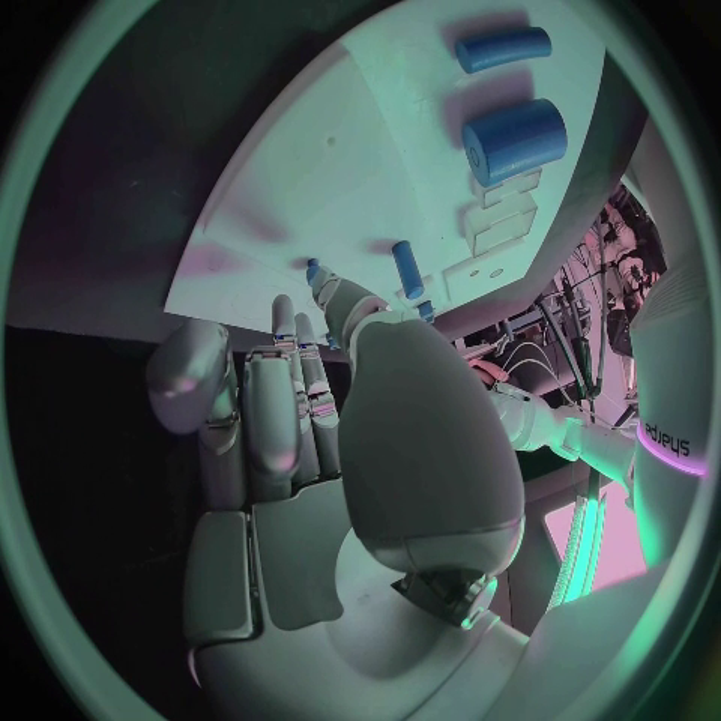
### How much distance separates the camera from the point at 400,185? (Unit: inches) Number only.
4.5

### Is the point at 200,302 nearer the camera than the point at 334,184, or is it the reverse?
point at 334,184

### the depth at the point at 214,253? (Unit: inches) Number only.
4.9

### What's the distance to the point at 299,289 from the camera position? (Unit: inches) Number only.
7.7

### If you stretched a string from the point at 190,236 straight to the point at 200,302, how long would it be? (Unit: inches) Number only.
2.9

